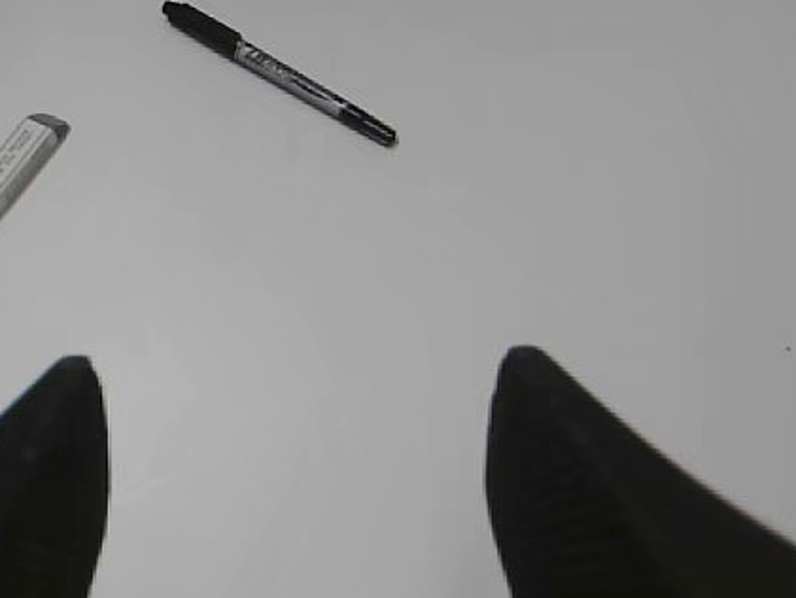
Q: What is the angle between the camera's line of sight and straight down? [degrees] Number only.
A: 28
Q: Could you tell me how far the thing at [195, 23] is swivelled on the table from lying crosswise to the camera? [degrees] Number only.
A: 36
